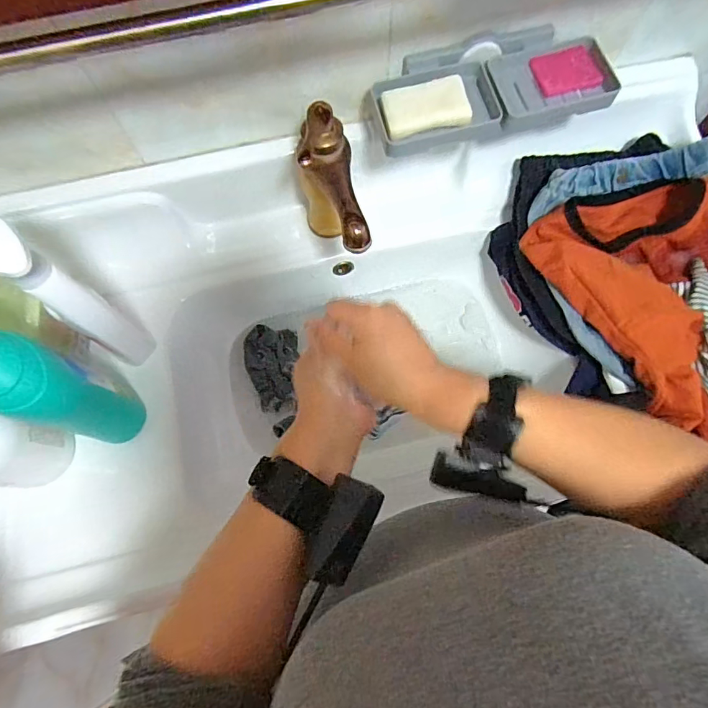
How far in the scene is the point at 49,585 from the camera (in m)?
0.548

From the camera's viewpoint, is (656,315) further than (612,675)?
Yes

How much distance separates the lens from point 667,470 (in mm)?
290

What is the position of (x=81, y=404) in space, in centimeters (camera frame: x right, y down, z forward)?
(-27.7, 5.1, 47.3)

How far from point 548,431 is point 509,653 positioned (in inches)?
6.76

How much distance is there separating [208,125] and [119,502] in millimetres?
487

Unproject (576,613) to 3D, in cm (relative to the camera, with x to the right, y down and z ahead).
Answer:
(9.5, 11.1, 19.9)

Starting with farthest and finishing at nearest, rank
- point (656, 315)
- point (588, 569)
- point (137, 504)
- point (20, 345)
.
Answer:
point (137, 504)
point (656, 315)
point (20, 345)
point (588, 569)

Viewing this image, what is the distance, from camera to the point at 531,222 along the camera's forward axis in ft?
1.920

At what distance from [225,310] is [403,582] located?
47.6 cm

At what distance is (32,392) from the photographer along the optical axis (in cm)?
41.1

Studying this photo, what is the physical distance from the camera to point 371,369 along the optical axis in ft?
1.214

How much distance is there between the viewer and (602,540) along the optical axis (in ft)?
0.756

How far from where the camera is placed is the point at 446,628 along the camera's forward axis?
0.206 metres

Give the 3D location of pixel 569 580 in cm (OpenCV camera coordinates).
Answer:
(9.8, 10.3, 21.2)

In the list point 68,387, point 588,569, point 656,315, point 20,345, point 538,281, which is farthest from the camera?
point 538,281

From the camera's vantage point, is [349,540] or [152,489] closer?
[349,540]

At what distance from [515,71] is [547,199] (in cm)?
15.0

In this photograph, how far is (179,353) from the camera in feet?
1.949

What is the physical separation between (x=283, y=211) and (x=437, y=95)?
0.244 meters

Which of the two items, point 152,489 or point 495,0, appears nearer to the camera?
point 495,0

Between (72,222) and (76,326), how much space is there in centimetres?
20.8

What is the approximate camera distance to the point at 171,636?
0.273 metres
